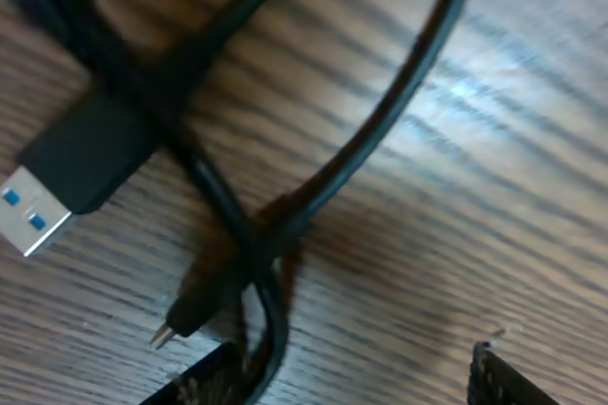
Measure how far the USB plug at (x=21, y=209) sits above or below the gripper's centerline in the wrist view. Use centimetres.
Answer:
4.3cm up
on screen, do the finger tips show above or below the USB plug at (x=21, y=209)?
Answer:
below
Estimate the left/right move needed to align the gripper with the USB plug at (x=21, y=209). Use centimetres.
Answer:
6.1cm left
